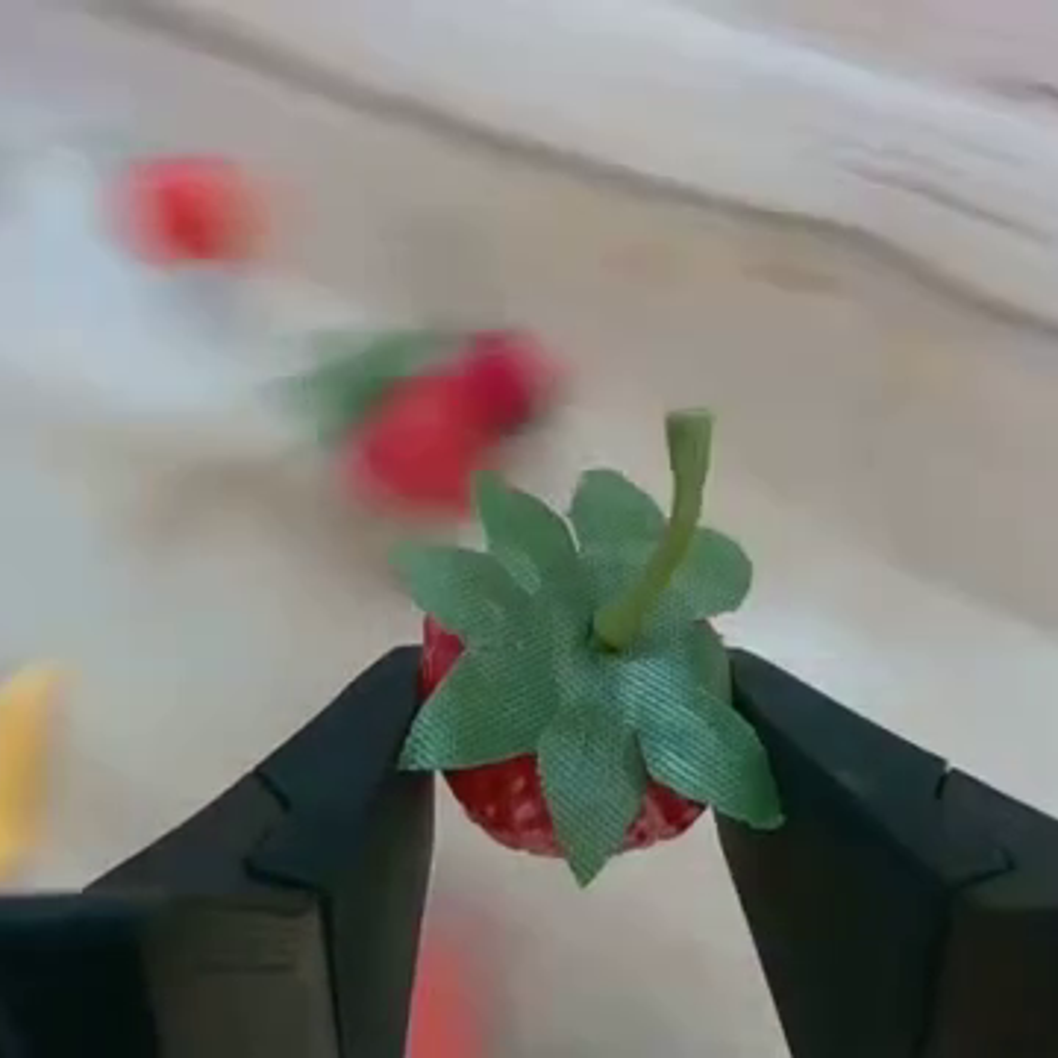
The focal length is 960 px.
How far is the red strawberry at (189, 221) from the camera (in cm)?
22.4
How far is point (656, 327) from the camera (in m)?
0.21
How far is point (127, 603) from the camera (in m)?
0.26
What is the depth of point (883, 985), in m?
0.07
